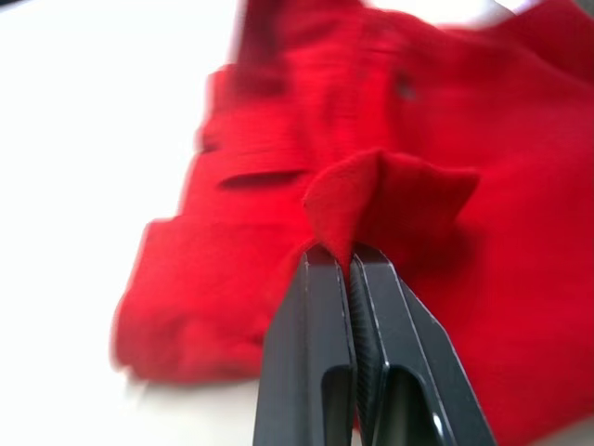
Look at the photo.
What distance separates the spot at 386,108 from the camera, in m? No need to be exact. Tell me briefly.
The z-distance from the camera to the spot at 386,108 is 0.17 m.
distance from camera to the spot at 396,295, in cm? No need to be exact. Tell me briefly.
The camera is separated from the spot at 396,295 by 7 cm.
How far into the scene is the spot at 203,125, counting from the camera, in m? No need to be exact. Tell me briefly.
The spot at 203,125 is at a depth of 0.19 m.
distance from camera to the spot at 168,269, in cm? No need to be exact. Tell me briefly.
From the viewpoint of this photo, the spot at 168,269 is 13 cm away.
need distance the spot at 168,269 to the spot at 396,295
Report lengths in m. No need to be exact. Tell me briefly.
distance from the spot at 168,269 to the spot at 396,295 is roughly 0.09 m
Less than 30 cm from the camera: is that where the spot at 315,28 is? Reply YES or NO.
YES
